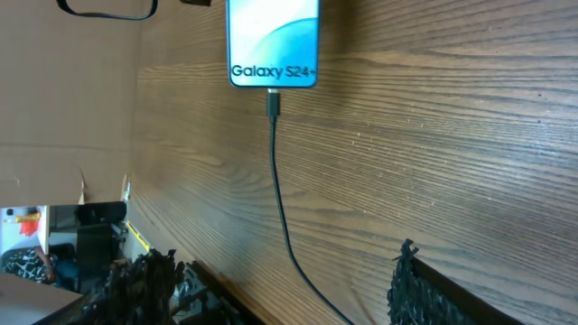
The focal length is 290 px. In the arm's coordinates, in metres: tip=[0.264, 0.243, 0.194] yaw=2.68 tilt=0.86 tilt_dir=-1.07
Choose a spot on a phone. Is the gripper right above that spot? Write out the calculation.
Phone: pixel (272, 25)
Going straight down, the gripper lands at: (456, 207)
Error right in the image ≈ -0.109 m
Error up in the image ≈ 0.150 m
Image right, in the arm's axes = (cos(yaw), sin(yaw)) = (cos(2.68), sin(2.68)) = (-0.895, 0.445)
Image up, in the arm's axes = (-sin(yaw), cos(yaw)) = (-0.445, -0.895)
Move = error right × image right + error up × image up = -0.109 × (-0.895, 0.445) + 0.150 × (-0.445, -0.895) = (0.031, -0.183) m
Goal = tip + move = (0.264, 0.243) + (0.031, -0.183) = (0.295, 0.060) m
Length of the move = √(0.031² + (-0.183)²) = 0.186 m
Lined up (within 0.02 m)? 0.186 ≥ 0.02, so no
